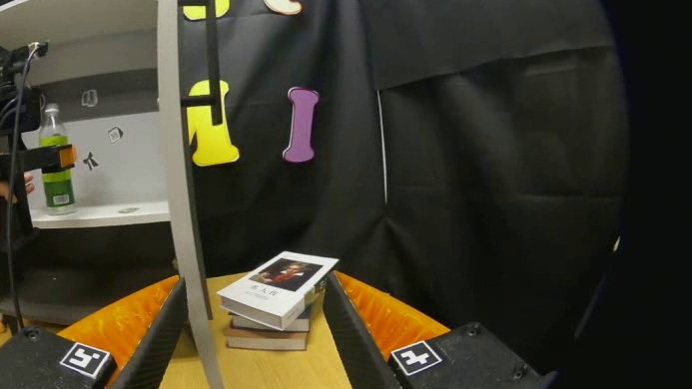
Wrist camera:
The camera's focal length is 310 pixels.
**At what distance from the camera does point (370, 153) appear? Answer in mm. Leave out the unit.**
1132

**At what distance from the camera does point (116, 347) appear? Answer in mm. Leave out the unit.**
66

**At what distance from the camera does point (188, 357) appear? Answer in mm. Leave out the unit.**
399

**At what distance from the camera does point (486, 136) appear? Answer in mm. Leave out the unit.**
855

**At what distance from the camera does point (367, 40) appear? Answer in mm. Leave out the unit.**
1044

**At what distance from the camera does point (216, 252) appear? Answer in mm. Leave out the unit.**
879

